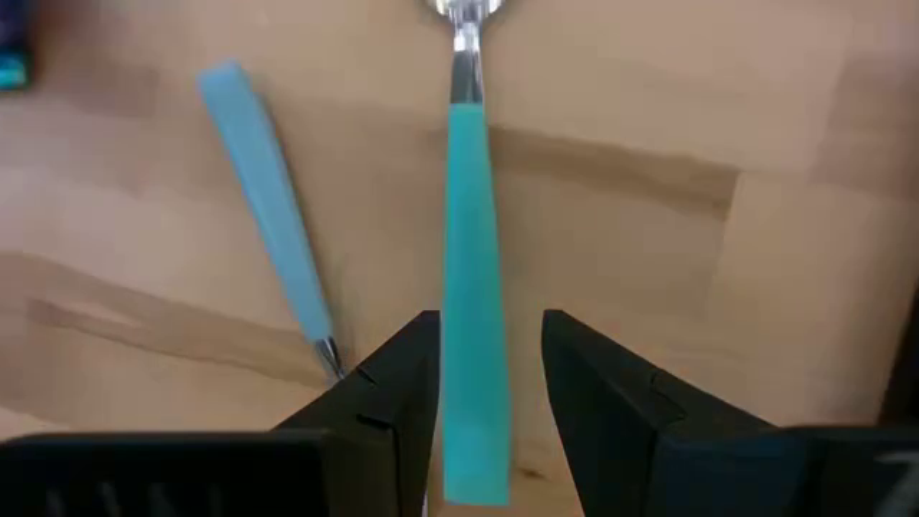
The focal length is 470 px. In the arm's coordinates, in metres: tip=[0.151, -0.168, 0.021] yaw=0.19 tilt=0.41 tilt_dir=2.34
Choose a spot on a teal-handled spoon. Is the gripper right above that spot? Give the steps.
Teal-handled spoon: pixel (471, 273)
Where the gripper would land: (517, 319)
Offset right in the image ≈ -0.013 m
Offset up in the image ≈ 0.014 m
Image right, in the arm's axes = (cos(yaw), sin(yaw)) = (cos(0.19), sin(0.19)) = (0.982, 0.189)
Image up, in the arm's axes = (-sin(yaw), cos(yaw)) = (-0.189, 0.982)
Move = offset right × image right + offset up × image up = -0.013 × (0.982, 0.189) + 0.014 × (-0.189, 0.982) = (-0.015, 0.011) m
Target = tip + move = (0.151, -0.168) + (-0.015, 0.011) = (0.136, -0.157) m
Length of the move = √((-0.015)² + 0.011²) = 0.019 m
Lined up (within 0.02 m)? 0.019 < 0.02, so yes
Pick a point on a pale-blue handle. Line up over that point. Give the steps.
Pale-blue handle: pixel (273, 229)
Where the gripper would land: (517, 319)
Offset right in the image ≈ -0.075 m
Offset up in the image ≈ 0.027 m
Image right, in the arm's axes = (cos(yaw), sin(yaw)) = (cos(0.19), sin(0.19)) = (0.982, 0.189)
Image up, in the arm's axes = (-sin(yaw), cos(yaw)) = (-0.189, 0.982)
Move = offset right × image right + offset up × image up = -0.075 × (0.982, 0.189) + 0.027 × (-0.189, 0.982) = (-0.079, 0.012) m
Target = tip + move = (0.151, -0.168) + (-0.079, 0.012) = (0.072, -0.156) m
Length of the move = √((-0.079)² + 0.012²) = 0.080 m
Lined up already (within 0.02 m)? 0.080 ≥ 0.02, so no
